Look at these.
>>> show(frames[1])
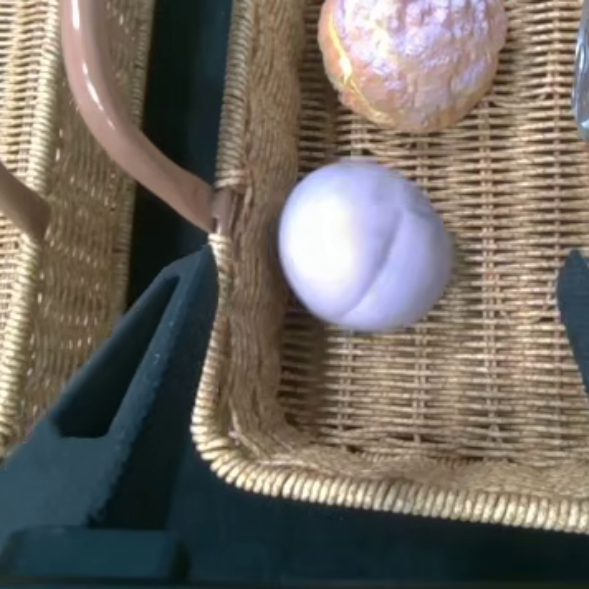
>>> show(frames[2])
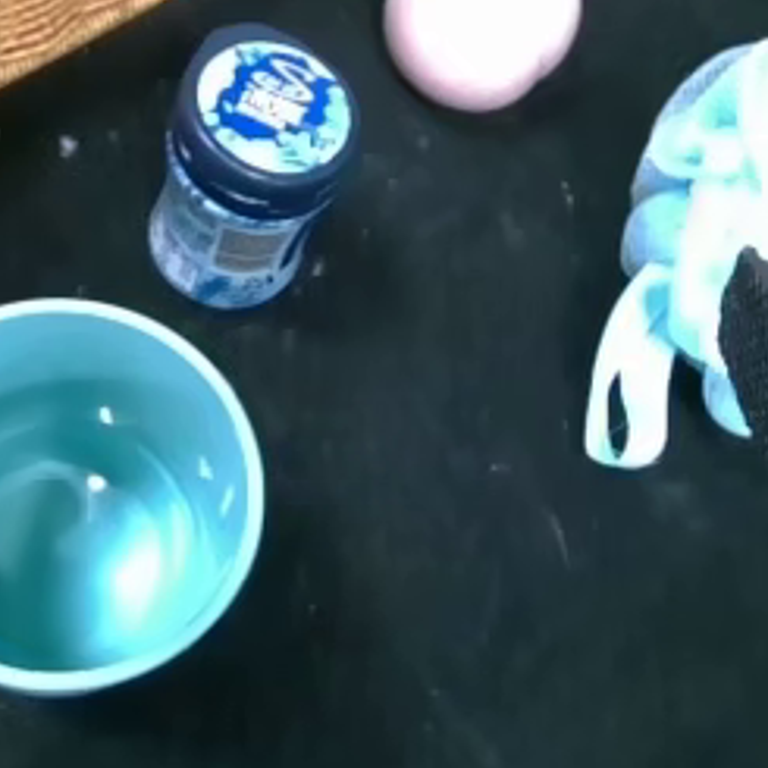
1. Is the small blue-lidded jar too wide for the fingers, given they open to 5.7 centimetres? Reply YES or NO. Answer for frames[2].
NO.
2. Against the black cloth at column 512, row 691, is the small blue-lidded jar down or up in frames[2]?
Up.
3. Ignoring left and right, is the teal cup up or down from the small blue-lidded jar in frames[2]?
Down.
